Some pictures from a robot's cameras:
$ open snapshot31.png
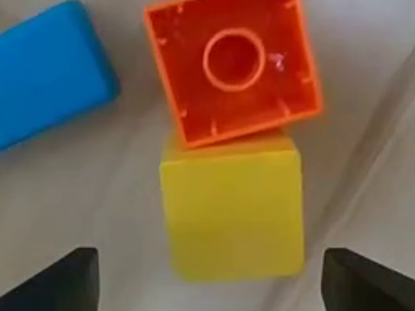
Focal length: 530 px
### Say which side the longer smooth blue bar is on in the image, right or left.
Left.

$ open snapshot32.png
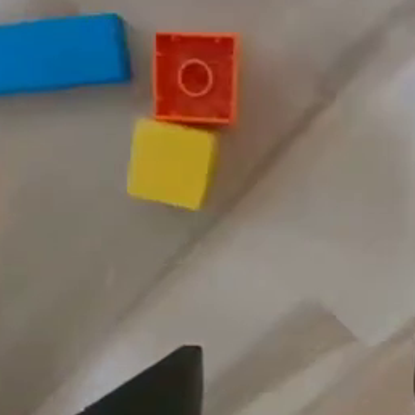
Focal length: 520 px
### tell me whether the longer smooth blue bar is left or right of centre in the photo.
Left.

